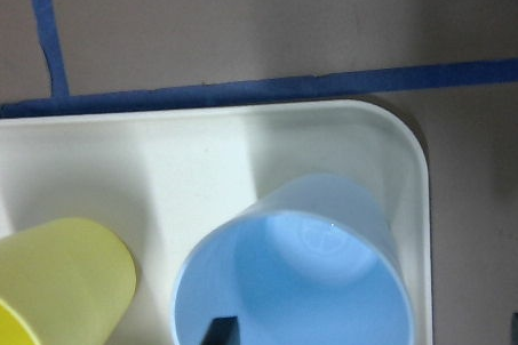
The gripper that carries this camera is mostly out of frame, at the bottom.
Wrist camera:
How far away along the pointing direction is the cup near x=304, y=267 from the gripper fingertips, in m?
0.085 meters
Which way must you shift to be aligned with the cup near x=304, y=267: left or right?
Left
